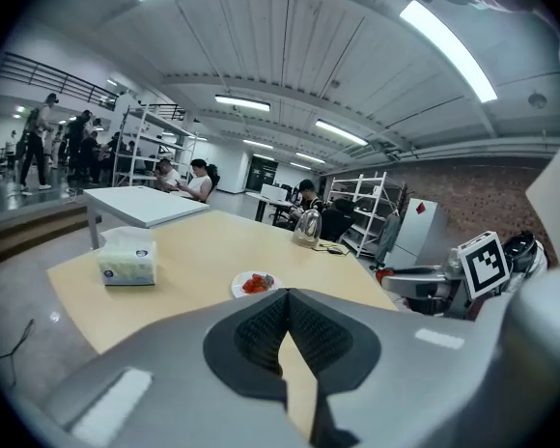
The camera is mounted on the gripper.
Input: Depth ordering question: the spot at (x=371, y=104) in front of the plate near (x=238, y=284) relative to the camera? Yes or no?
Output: no
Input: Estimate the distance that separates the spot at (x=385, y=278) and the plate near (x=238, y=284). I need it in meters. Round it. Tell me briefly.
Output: approx 0.3 metres
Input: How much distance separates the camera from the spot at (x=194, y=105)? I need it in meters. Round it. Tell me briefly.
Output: The spot at (x=194, y=105) sits about 3.1 metres away.
